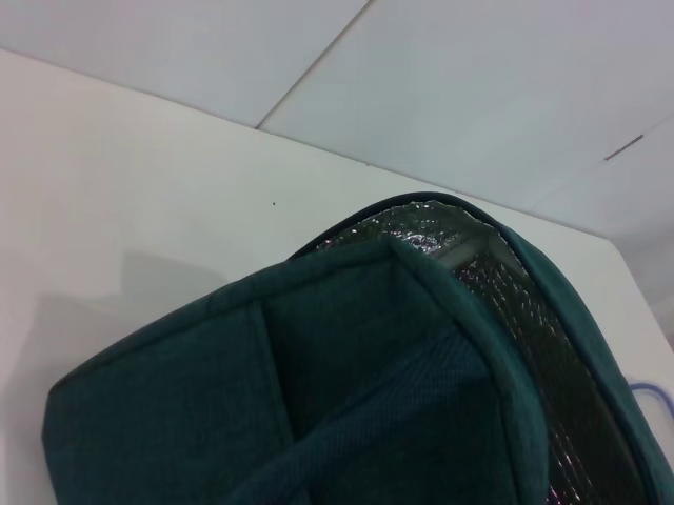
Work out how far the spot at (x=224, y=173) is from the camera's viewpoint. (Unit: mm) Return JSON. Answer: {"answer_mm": 441}
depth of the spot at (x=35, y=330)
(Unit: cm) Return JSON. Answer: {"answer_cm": 29.6}
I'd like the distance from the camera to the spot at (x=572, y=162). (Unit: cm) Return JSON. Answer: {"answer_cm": 66.1}
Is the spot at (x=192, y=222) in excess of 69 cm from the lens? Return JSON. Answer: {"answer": false}
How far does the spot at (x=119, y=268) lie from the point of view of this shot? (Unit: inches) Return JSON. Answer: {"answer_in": 13.5}
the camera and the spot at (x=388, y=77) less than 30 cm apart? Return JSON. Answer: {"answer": false}
